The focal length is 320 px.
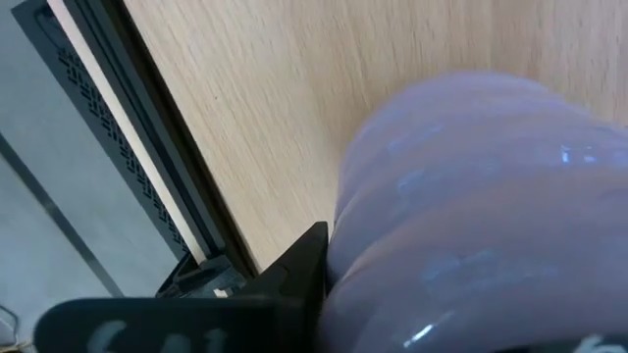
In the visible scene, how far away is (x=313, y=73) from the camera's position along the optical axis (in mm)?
127

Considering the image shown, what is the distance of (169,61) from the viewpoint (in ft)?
0.44

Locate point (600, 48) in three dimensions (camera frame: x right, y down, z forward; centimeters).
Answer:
(9.8, -4.5, 10.9)

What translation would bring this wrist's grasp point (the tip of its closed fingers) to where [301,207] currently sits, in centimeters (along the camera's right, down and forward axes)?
(-1.7, -0.5, 5.0)

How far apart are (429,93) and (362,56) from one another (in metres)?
0.03

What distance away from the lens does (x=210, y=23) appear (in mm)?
124

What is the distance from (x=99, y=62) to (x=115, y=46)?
0.02m

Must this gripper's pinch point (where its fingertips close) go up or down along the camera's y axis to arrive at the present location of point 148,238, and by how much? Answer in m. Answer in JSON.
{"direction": "down", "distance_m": 0.263}

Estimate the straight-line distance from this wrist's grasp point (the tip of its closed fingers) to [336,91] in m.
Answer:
0.06

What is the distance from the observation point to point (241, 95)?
0.447 feet

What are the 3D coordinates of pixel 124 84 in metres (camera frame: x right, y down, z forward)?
(-0.101, -0.050, 0.166)

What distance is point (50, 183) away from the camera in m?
1.43

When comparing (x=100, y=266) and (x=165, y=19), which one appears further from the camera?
(x=100, y=266)

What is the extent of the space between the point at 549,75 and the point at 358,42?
71 mm

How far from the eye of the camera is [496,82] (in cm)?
11.7

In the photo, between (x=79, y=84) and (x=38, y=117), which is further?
(x=38, y=117)

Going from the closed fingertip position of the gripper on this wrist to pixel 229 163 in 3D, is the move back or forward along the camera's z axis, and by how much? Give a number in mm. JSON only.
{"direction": "forward", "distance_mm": 44}

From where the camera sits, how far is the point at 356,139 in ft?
0.43

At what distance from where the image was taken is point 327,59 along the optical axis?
124 mm

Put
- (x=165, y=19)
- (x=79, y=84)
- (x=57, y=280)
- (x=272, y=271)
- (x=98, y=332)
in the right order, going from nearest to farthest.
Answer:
(x=98, y=332)
(x=272, y=271)
(x=165, y=19)
(x=79, y=84)
(x=57, y=280)

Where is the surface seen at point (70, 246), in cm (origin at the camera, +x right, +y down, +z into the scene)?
(-127.1, 34.8, 162.2)

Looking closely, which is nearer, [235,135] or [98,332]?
[98,332]

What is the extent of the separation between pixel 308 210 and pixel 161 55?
9.6 cm

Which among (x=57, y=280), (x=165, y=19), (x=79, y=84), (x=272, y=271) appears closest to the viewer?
(x=272, y=271)

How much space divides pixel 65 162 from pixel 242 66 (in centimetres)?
161.0

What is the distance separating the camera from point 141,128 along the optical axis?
17.5cm

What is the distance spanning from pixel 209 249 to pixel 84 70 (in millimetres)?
428
